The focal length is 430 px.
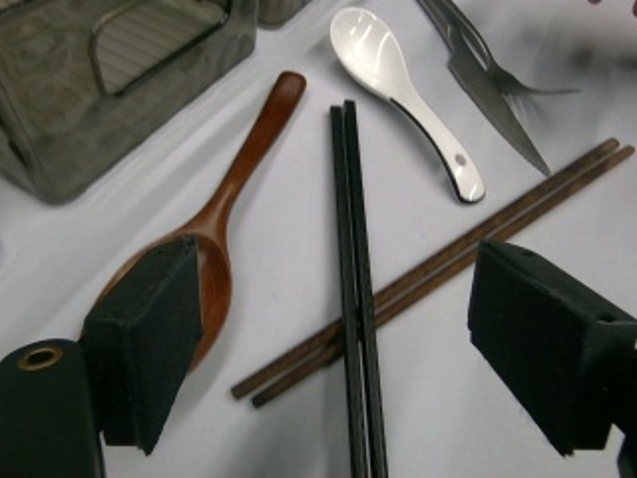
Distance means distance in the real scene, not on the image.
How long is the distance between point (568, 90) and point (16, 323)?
0.320m

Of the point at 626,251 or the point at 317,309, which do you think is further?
the point at 626,251

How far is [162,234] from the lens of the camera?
0.169 m

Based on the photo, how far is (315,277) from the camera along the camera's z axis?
0.171 metres

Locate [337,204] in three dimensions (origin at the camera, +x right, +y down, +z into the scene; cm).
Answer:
(0.8, -1.5, 19.1)

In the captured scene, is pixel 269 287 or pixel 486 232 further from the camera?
pixel 486 232

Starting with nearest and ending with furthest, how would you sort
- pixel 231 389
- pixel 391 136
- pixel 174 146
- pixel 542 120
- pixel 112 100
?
pixel 231 389 < pixel 112 100 < pixel 174 146 < pixel 391 136 < pixel 542 120

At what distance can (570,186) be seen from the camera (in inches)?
8.84

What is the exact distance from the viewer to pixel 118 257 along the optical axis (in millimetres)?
160

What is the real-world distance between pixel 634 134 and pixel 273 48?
0.221 meters

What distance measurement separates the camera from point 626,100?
0.286m

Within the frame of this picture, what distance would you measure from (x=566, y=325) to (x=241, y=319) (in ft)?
0.358

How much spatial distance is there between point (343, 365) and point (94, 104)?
0.131 metres

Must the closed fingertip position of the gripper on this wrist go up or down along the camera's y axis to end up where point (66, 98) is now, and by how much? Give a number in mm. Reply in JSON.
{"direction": "up", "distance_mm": 55}

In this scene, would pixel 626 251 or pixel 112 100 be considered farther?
pixel 626 251

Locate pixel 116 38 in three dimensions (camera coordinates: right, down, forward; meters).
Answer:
(-0.112, -0.111, 0.233)

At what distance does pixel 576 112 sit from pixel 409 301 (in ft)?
0.614

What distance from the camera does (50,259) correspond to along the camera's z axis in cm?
15.5

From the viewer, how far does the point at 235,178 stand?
0.178 m

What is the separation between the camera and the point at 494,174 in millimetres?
224

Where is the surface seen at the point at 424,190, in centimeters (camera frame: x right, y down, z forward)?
(5.0, -2.3, 20.9)

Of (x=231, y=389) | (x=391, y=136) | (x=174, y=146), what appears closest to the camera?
(x=231, y=389)

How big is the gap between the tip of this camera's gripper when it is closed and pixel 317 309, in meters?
0.053

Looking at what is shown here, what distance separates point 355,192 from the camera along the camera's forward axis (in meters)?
0.195

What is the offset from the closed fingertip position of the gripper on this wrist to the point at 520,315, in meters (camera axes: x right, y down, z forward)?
(0.033, 0.007, -0.032)

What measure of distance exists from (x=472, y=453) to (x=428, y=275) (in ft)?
0.215

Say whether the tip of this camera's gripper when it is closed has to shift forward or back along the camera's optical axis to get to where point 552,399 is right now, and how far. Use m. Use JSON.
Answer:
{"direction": "back", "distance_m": 0.039}
